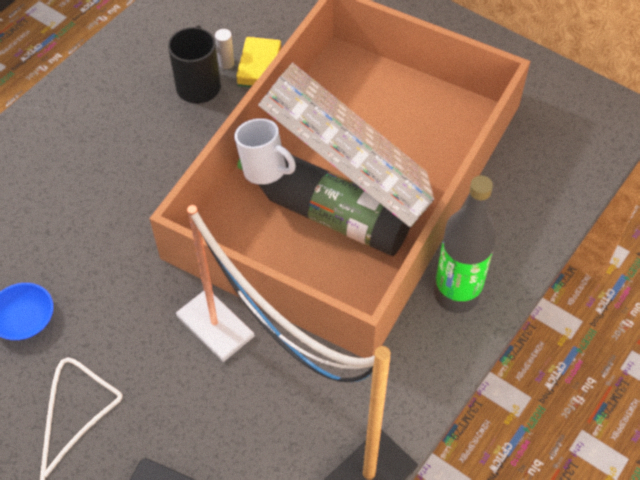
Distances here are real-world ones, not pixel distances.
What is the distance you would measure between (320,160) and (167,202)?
321mm

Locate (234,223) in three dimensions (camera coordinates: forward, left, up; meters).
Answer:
(1.681, 0.147, 0.028)

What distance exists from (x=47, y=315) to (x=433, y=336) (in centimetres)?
62.0

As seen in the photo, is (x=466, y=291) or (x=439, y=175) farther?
(x=439, y=175)

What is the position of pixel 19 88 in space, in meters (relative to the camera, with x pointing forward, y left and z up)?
(2.673, 0.820, 0.413)

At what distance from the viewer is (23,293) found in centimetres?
159.8

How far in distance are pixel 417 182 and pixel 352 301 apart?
23.0 cm

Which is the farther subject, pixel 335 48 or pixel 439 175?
pixel 335 48

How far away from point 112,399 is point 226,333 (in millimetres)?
202

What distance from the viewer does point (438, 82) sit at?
185.5cm

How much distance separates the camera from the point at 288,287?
1.486m

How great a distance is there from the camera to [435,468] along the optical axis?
208.5 centimetres

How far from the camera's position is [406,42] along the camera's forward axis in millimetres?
1828

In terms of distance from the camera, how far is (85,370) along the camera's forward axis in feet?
5.013

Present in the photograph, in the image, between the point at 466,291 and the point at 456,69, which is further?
the point at 456,69

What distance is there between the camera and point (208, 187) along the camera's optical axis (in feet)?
5.492

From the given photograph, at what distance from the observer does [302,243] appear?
1659 mm

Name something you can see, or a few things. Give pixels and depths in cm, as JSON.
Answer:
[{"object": "cylinder", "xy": [224, 49], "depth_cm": 183.3}, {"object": "bottle", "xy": [466, 251], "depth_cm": 143.3}]
